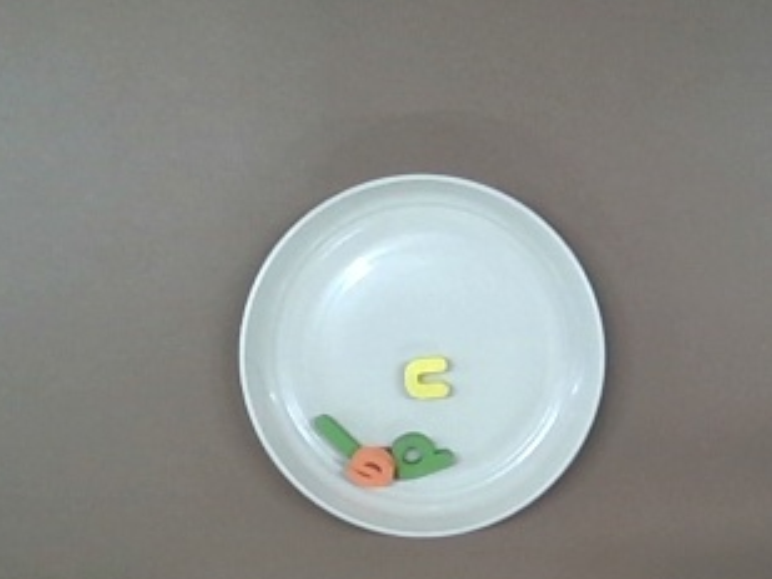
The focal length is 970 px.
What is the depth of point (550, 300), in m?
0.537
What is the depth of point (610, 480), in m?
0.561
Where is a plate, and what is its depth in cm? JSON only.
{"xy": [425, 308], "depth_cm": 54.3}
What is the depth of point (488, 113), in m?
0.534
